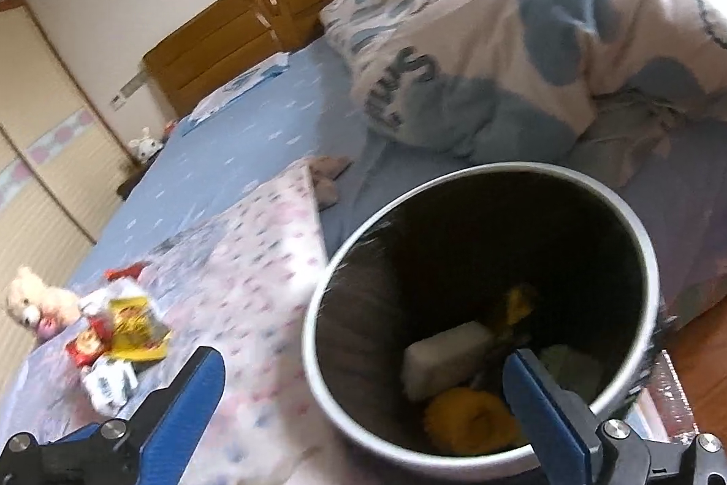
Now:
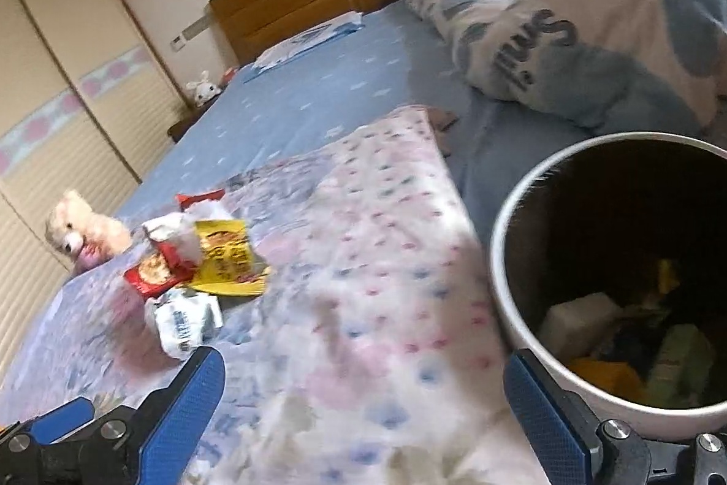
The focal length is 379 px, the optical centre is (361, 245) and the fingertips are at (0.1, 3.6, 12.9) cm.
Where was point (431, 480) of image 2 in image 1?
out of view
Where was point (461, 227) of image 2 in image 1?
[310, 285]
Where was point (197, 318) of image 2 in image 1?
[117, 381]
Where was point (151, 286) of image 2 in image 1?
[85, 356]
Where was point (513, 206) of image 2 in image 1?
[335, 266]
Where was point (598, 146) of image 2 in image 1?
[428, 190]
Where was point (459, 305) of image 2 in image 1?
[291, 360]
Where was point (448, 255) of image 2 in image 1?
[291, 315]
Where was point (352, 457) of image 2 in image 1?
out of view
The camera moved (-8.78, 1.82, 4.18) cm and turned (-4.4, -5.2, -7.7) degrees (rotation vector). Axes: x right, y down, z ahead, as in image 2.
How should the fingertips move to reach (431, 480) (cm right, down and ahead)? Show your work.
Match in image 1: out of view, so can't triangulate
Depth by eye: about 14.0 cm
Right of the camera: about 3.1 cm
Down from the camera: about 10.2 cm
From the fingertips = (right, down, depth) - fingertips = (3.1, 10.2, 14.0) - (0.1, 3.6, 12.9) = (3.0, 6.6, 1.1) cm
If I closed now, would that point be between the fingertips? no
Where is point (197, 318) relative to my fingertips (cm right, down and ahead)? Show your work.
Match in image 1: (117, 381)
Lens distortion: too large to triangulate
Depth by eye: about 26.8 cm
Right of the camera: about -12.6 cm
Down from the camera: about 5.6 cm
From the fingertips = (right, down, depth) - fingertips = (-12.6, 5.6, 26.8) - (0.1, 3.6, 12.9) = (-12.7, 2.0, 13.9) cm
If I closed now, would that point be between the fingertips? no
